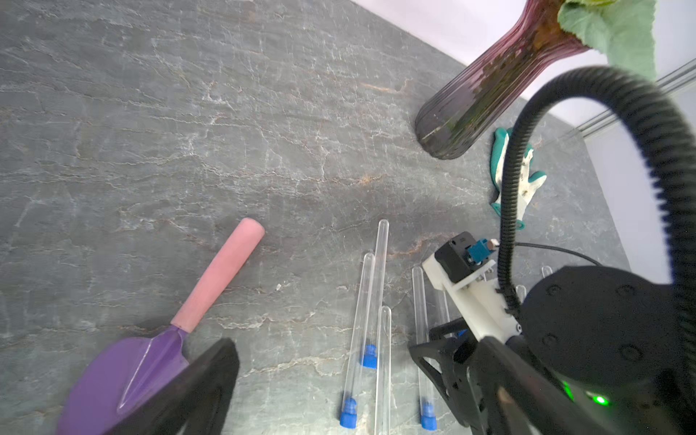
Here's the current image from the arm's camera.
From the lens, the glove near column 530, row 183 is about 47cm away.
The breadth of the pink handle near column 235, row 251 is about 2cm.
